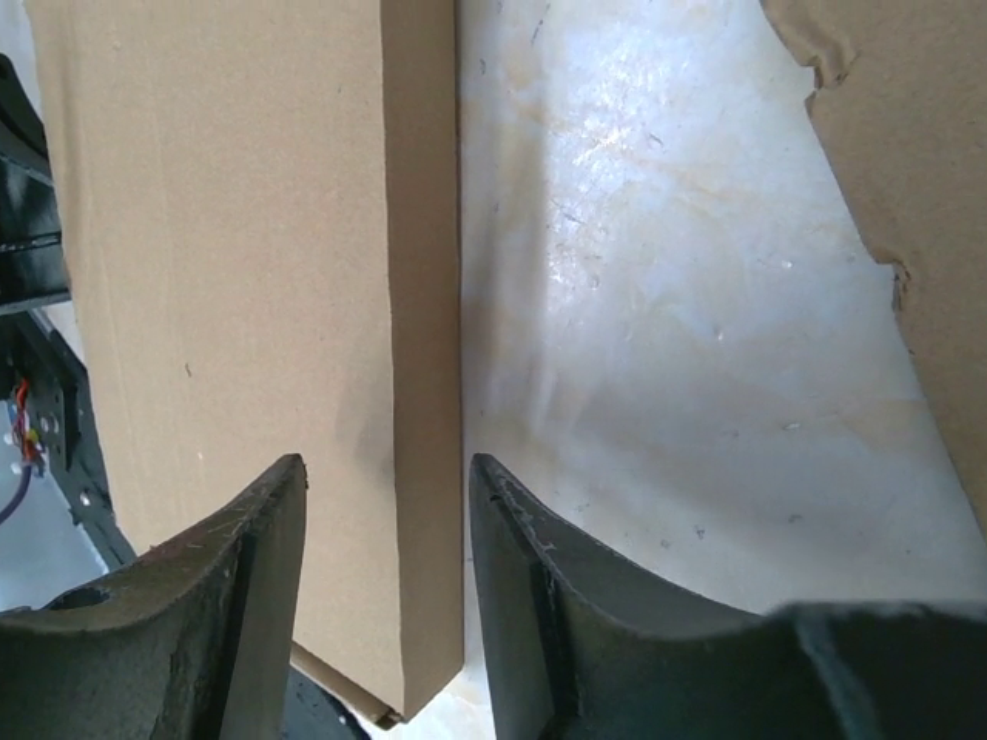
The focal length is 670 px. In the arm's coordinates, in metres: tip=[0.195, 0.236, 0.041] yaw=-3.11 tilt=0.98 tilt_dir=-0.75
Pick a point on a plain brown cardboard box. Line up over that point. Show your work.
Plain brown cardboard box: pixel (253, 116)
Where the gripper would land: (415, 456)
Offset right in the image ≈ -0.047 m
Offset up in the image ≈ 0.078 m
Image right, in the arm's axes = (cos(yaw), sin(yaw)) = (cos(-3.11), sin(-3.11)) = (-1.000, -0.032)
Image up, in the arm's axes = (-sin(yaw), cos(yaw)) = (0.032, -1.000)
Move = offset right * image right + offset up * image up = -0.047 * (-1.000, -0.032) + 0.078 * (0.032, -1.000) = (0.049, -0.076) m
Target = tip + move = (0.195, 0.236) + (0.049, -0.076) = (0.244, 0.160) m
Length of the move = sqrt(0.049^2 + (-0.076)^2) = 0.090 m
Lined up before the move (within 0.02 m)? 0.090 >= 0.02, so no
